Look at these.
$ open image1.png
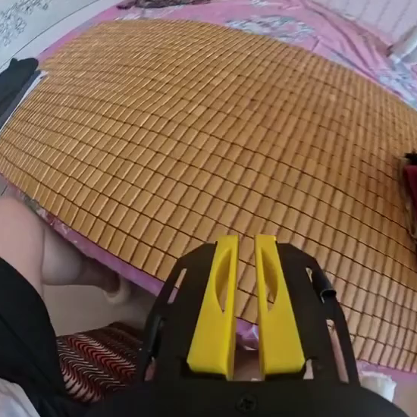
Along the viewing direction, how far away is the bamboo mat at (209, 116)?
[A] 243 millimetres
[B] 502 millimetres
[B] 502 millimetres
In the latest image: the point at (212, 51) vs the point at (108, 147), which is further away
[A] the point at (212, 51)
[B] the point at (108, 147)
[A] the point at (212, 51)
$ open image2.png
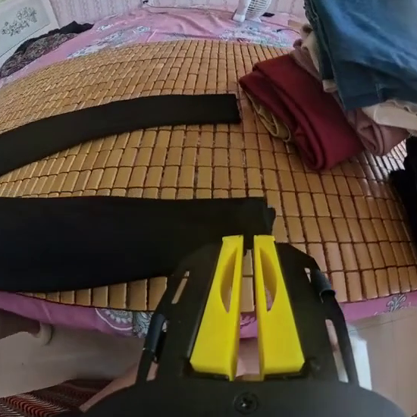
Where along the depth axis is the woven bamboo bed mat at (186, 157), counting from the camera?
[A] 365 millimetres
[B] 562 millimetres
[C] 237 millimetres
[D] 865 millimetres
[A] 365 millimetres
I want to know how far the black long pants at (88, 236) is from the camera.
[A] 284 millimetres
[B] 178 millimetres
[A] 284 millimetres
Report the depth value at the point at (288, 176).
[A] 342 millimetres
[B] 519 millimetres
[A] 342 millimetres
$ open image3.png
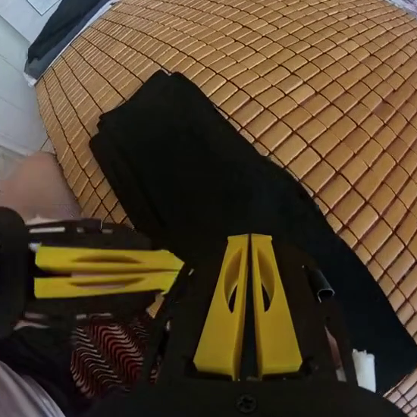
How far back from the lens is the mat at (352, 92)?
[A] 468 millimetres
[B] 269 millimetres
[B] 269 millimetres
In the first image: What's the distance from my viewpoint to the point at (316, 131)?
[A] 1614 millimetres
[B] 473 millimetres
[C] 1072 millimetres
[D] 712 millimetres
[B] 473 millimetres
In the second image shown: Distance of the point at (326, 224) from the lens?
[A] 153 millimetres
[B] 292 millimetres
[B] 292 millimetres
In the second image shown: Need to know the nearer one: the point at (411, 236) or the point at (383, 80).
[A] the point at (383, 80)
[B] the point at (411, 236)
[A] the point at (383, 80)
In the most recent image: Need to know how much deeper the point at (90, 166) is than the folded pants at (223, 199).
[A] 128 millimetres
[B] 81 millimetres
[B] 81 millimetres
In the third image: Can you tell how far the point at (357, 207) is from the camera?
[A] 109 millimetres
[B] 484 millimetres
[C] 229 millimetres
[C] 229 millimetres
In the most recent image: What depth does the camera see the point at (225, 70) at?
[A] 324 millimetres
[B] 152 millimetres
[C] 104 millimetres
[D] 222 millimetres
[A] 324 millimetres
